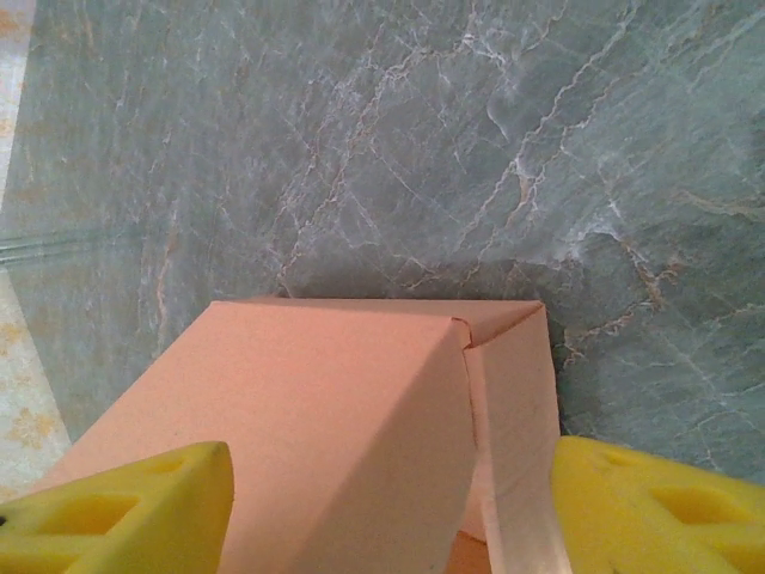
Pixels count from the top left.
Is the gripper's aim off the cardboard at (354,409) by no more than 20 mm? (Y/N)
Y
